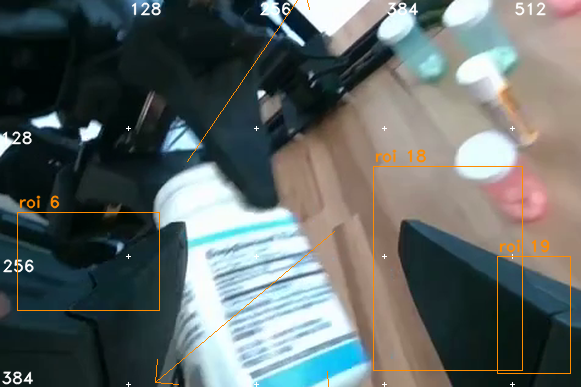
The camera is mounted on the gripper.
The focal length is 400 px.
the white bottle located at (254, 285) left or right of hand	left
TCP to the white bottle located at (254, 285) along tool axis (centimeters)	0.6
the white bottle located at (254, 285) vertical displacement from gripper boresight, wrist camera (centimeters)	down 2.0
